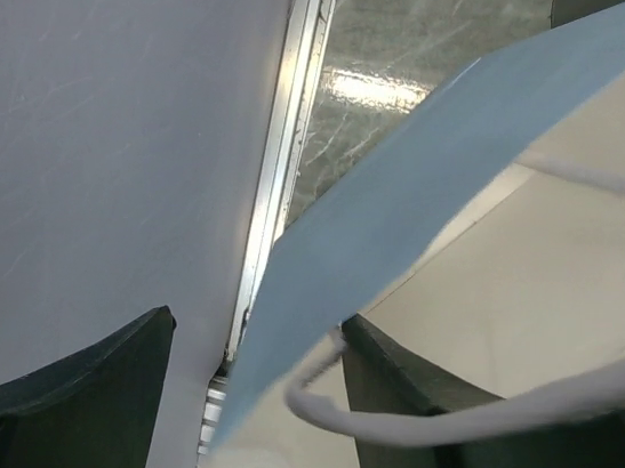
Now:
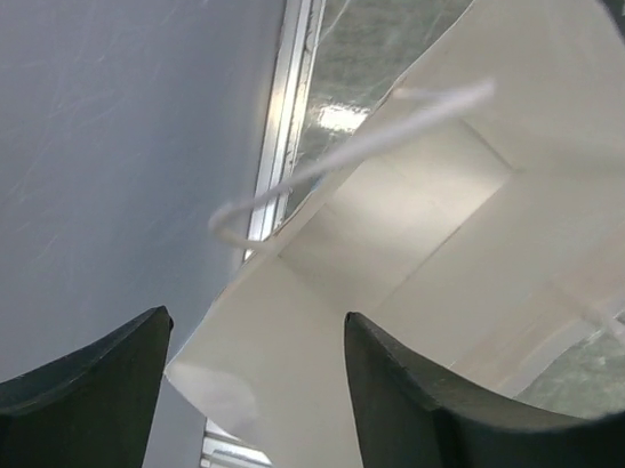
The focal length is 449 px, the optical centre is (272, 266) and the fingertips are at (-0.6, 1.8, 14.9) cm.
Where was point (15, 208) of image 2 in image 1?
out of view
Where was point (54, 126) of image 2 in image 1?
[15, 122]
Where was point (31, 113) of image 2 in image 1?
out of view
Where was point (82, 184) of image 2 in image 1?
[57, 186]
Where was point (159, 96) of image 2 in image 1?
[149, 77]
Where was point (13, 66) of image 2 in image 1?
out of view
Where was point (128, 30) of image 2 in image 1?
[108, 0]
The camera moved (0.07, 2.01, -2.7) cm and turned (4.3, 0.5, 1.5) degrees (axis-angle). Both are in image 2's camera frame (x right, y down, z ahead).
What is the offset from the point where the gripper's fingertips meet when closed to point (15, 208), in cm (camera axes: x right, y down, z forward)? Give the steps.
In image 1: out of view, so can't triangulate
Depth by eye ≈ 14.7 cm
Right of the camera = (x − centre x) × depth ÷ focal length = (15 − 272) × 14.7 ÷ 449 = -8.4 cm
Down from the camera = (y − centre y) × depth ÷ focal length = (208 − 266) × 14.7 ÷ 449 = -1.9 cm
From the fingertips = (right, down, depth) − fingertips = (-8.4, -1.9, 14.7) − (-0.6, 1.8, 14.9) = (-7.8, -3.7, -0.2) cm
Between the fingers? no
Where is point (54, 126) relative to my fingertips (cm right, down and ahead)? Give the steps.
In image 1: (15, 122)
Lens distortion: small
Without the rotation = (15, 122) rotated by (-4.3, -0.5, -1.5) degrees = (12, 164)
Disparity in x = 12 − 54 = -42 px
Pixels from centre = 12 − 272 = -260 px
Depth = (focal length × move right − pixels from centre × move ahead) ÷ disparity = (449 × 0.07 − (-260) × (-2.7)) ÷ (-42) = (31.43 − 702) ÷ (-42) = -670.57 ÷ (-42) = 16.0 cm
Right of the camera ≈ -7.9 cm
Down from the camera ≈ -5.1 cm
From the fingertips = (right, down, depth) − fingertips = (-7.9, -5.1, 16.0) − (-0.6, 1.8, 14.9) = (-7.3, -6.9, 1.1) cm
Between the fingers? no
